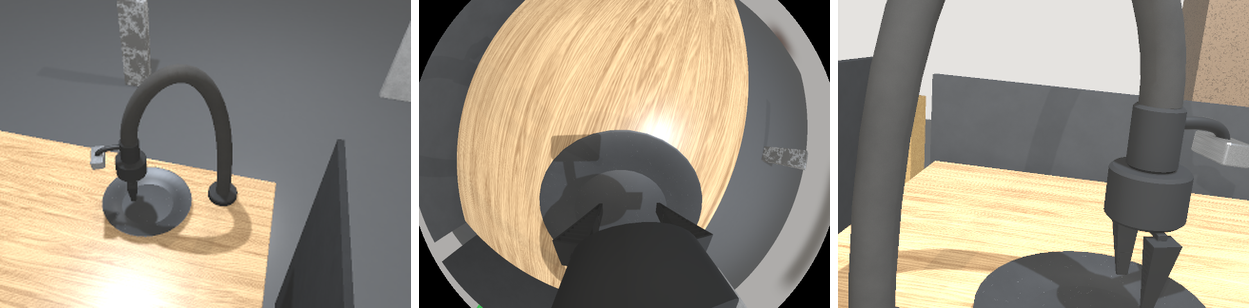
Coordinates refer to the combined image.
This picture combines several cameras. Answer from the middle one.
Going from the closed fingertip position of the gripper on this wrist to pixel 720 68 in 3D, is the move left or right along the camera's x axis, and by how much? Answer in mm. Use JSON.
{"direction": "right", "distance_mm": 184}

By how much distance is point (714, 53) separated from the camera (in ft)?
0.591

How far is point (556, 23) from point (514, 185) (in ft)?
1.145

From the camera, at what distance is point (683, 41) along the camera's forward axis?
0.584 ft

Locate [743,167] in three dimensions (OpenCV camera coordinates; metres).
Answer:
(1.282, 0.142, 1.055)

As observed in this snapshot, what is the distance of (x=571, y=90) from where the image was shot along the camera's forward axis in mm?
185

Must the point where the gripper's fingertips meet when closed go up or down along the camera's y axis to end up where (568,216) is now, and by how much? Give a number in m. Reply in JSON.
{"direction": "down", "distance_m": 0.040}

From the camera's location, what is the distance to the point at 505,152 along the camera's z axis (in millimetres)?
190

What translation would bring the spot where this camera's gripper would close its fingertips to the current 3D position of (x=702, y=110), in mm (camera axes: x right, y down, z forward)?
(123, -137, 40)

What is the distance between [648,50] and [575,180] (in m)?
0.243

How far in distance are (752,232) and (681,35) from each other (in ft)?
8.584

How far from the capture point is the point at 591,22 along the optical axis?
17.0 cm

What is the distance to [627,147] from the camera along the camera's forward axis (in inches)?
7.06

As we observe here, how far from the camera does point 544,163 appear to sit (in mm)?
195

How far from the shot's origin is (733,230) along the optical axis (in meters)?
1.140

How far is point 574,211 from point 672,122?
0.210 m

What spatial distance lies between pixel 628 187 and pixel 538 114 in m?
0.187

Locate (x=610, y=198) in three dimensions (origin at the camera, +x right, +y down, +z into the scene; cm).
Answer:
(-2.2, 6.9, 19.8)

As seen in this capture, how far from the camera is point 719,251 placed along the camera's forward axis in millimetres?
1169

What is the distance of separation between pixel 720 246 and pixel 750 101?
183.1cm

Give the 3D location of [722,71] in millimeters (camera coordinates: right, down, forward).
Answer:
(196, -165, 185)

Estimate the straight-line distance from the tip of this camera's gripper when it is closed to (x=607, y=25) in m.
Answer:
0.309
